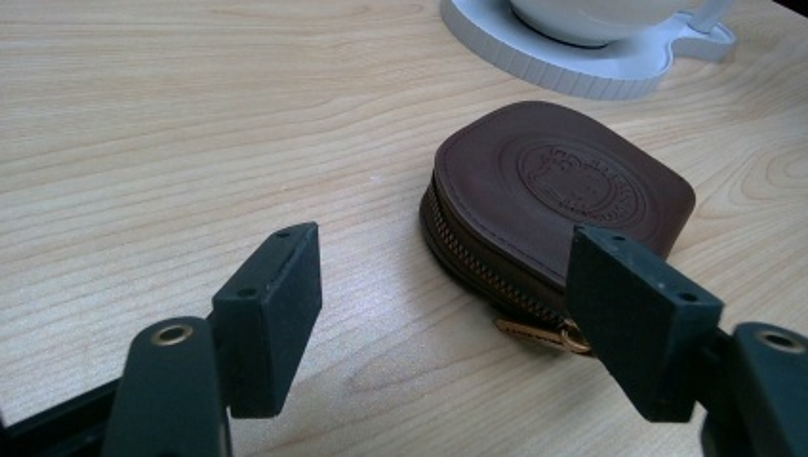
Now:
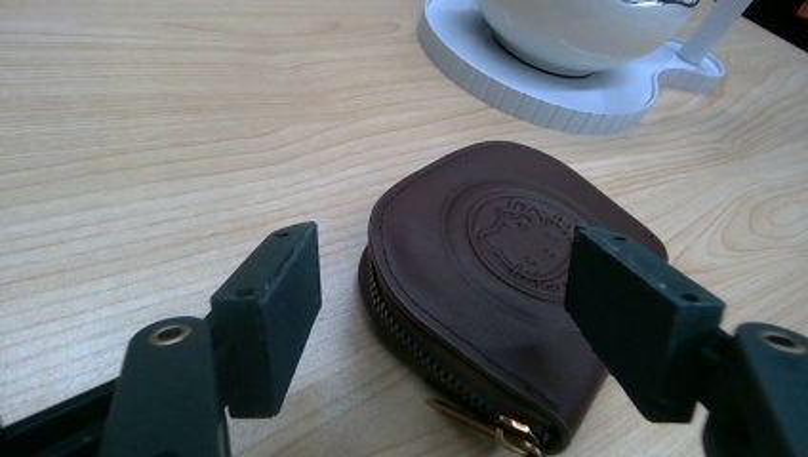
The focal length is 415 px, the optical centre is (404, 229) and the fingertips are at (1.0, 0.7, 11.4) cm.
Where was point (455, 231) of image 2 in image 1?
[508, 173]
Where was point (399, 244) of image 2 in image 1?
[462, 183]
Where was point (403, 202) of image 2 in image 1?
[459, 150]
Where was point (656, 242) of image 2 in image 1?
[686, 188]
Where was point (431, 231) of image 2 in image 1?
[488, 173]
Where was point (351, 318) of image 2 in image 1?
[416, 257]
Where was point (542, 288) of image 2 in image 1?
[590, 217]
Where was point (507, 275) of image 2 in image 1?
[559, 207]
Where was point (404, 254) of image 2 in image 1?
[468, 191]
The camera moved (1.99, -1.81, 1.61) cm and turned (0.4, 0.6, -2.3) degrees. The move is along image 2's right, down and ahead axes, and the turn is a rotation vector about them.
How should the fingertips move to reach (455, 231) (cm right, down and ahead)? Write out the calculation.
Same point in image 1: (508, 173)
Lens distortion: small
Without the rotation = (508, 173) rotated by (-0.4, -0.6, 2.3) degrees = (505, 180)
Disparity in y = 180 - 231 = -51 px
Pixels from centre = 180 - 229 = -49 px
Depth = (focal length * move down - pixels from centre * move ahead) / disparity = (415 * (-1.81) - (-49) * 1.61) / (-51) = (-751.15 - (-78.89)) / (-51) = -672.26 / (-51) = 13.2 cm
Right of the camera = (x - centre x) * depth / focal length = (455 - 404) * 13.2 / 415 = 1.6 cm
Down from the camera = (y - centre y) * depth / focal length = (231 - 229) * 13.2 / 415 = 0.1 cm
Offset = (right, down, depth) - fingertips = (1.6, 0.1, 13.2) - (1.0, 0.7, 11.4) = (0.6, -0.6, 1.8) cm
Between the fingers? no
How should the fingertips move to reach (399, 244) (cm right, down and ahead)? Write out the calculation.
Same point in image 1: (462, 183)
Lens distortion: small
Without the rotation = (462, 183) rotated by (-0.4, -0.6, 2.3) degrees = (459, 188)
Disparity in x = 459 - 399 = 60 px
Pixels from centre = 459 - 404 = 55 px
Depth = (focal length * move right - pixels from centre * move ahead) / disparity = (415 * 1.99 - 55 * 1.61) / 60 = (825.85 - 88.55) / 60 = 737.3 / 60 = 12.3 cm
Right of the camera = (x - centre x) * depth / focal length = (399 - 404) * 12.3 / 415 = -0.1 cm
Down from the camera = (y - centre y) * depth / focal length = (244 - 229) * 12.3 / 415 = 0.4 cm
Offset = (right, down, depth) - fingertips = (-0.1, 0.4, 12.3) - (1.0, 0.7, 11.4) = (-1.1, -0.3, 0.9) cm
Between the fingers? maybe
